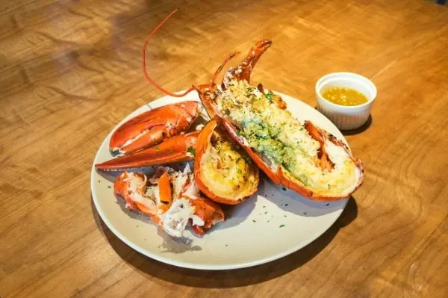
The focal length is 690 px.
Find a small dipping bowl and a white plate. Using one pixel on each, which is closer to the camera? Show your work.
Small dipping bowl: at (346, 111), depth ≈ 78.0 cm
White plate: at (243, 222), depth ≈ 68.1 cm
Comparison: 68.1 < 78.0
Closer to the camera: white plate
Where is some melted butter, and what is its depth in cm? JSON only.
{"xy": [344, 96], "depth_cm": 81.6}
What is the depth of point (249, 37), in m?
0.97
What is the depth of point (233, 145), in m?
0.72
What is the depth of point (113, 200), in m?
0.69
